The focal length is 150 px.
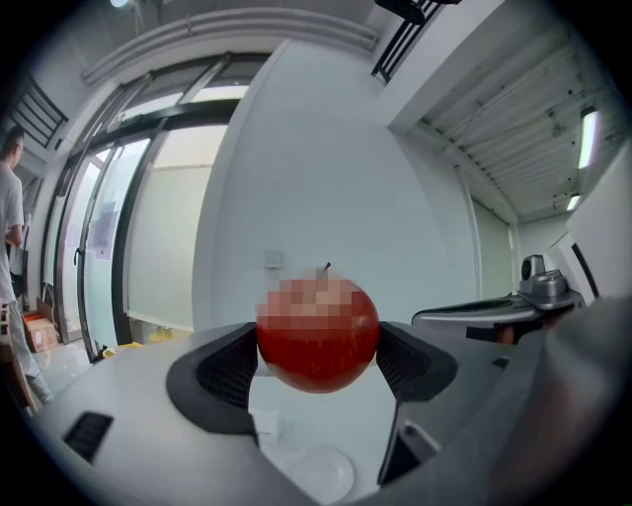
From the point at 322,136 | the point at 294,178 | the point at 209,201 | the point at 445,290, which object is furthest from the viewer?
the point at 445,290

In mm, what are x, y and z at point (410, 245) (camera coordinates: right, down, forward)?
(591, -39, 867)

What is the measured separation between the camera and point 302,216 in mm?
706

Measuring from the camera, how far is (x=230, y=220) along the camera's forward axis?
618 mm

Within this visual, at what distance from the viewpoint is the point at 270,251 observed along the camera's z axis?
644 mm

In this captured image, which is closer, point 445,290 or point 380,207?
point 380,207

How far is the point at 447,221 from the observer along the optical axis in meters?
1.039

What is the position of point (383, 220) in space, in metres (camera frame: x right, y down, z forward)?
(0.386, -0.181, 0.827)

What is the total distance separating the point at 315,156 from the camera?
76.4 cm

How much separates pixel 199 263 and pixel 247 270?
0.215 metres

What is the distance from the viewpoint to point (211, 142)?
36.45 inches

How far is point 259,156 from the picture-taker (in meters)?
0.683

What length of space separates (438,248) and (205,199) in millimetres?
1509

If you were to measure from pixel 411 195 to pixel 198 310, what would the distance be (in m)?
1.414

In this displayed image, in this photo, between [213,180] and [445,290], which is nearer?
[213,180]

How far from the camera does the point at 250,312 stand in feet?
1.951

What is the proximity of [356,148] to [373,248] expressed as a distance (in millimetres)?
664

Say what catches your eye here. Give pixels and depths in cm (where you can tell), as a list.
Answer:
- plate [321, 475]
- apple [319, 334]: 5.7 cm
